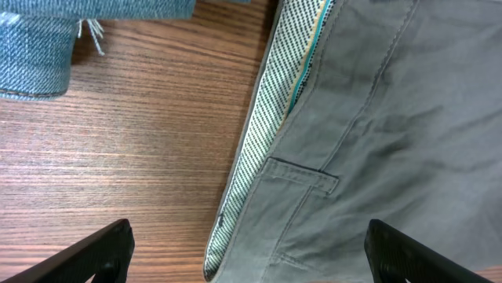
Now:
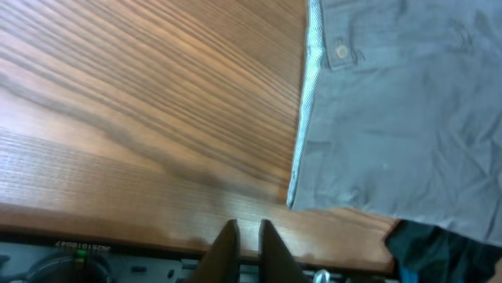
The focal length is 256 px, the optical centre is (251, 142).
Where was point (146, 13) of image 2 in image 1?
[164, 259]
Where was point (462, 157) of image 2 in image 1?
out of view
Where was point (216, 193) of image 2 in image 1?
out of view
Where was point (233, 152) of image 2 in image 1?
out of view
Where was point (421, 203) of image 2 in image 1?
out of view
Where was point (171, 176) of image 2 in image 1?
out of view
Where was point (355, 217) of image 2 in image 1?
out of view
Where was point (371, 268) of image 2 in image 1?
out of view
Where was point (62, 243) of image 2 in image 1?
out of view
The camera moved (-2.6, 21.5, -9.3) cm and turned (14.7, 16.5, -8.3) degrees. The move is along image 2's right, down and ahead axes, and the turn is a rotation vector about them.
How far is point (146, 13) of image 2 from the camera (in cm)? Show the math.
Match in image 1: (164, 259)
Lens distortion: small
With the camera's turn undone = (164, 259) rotated by (-14.7, -16.5, 8.3) degrees = (11, 359)
Disparity in y = 359 - 13 = 346 px
Pixels from centre = 359 - 142 = 217 px
Depth = (focal length * move down - pixels from centre * move ahead) / disparity = (256 * 21.5 - 217 * (-9.3)) / 346 = (5504 - (-2018.1)) / 346 = 7522.1 / 346 = 21.7 cm
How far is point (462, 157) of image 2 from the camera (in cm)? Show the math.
Match in image 1: out of view, so can't triangulate
Depth by eye ~ 40.5 cm
